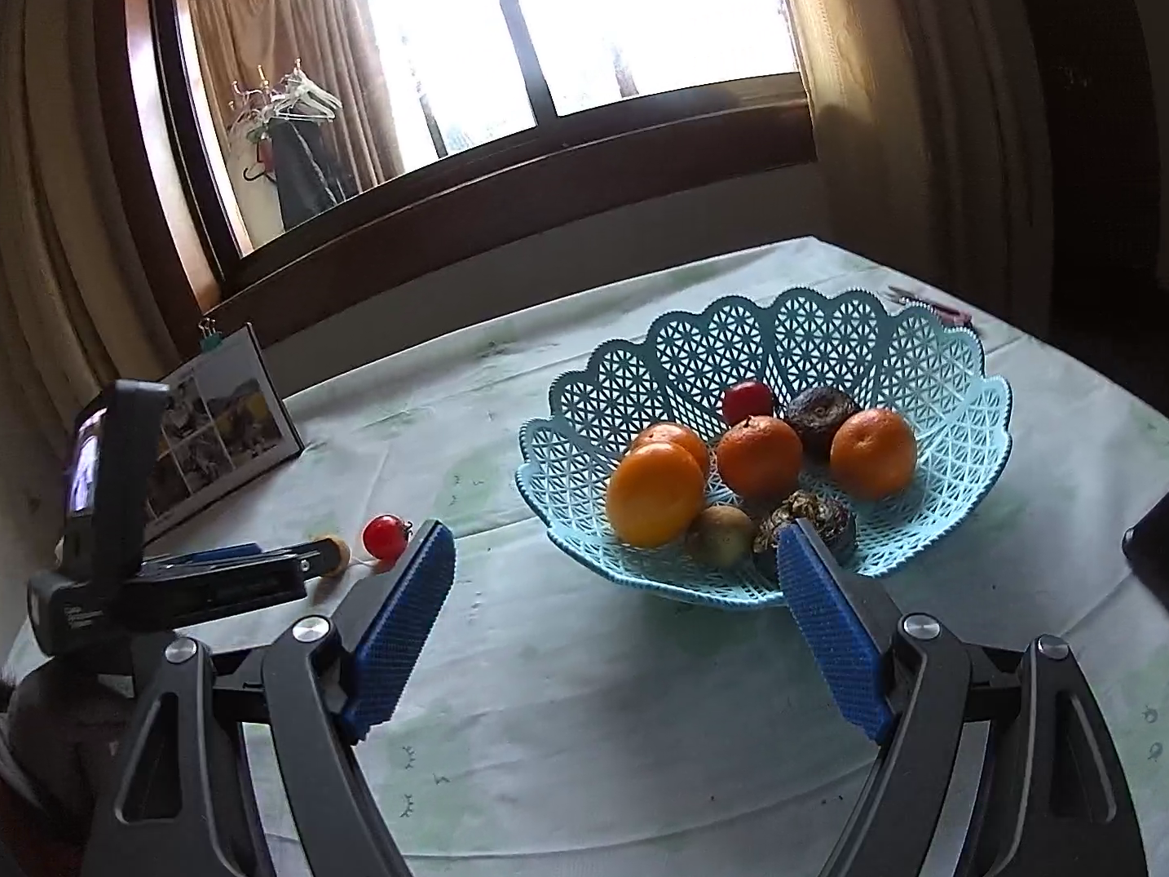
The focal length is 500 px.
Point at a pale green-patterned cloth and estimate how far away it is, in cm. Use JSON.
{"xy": [587, 746], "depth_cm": 14.3}
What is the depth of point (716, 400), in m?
0.285
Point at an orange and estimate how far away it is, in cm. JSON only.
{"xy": [872, 452], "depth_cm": 18.2}
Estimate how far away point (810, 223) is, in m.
0.791
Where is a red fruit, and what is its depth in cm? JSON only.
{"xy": [750, 396], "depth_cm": 25.8}
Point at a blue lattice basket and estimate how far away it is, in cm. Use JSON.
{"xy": [904, 360], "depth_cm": 22.8}
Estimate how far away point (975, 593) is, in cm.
14.0
